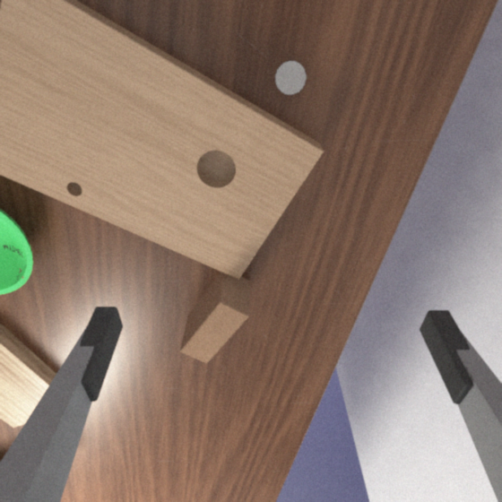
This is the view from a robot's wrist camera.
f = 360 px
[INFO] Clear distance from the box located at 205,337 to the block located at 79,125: 0.8 cm
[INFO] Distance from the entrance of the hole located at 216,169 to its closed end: 1.2 cm
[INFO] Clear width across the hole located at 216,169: 2.7 cm
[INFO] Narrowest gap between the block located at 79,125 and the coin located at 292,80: 1.6 cm
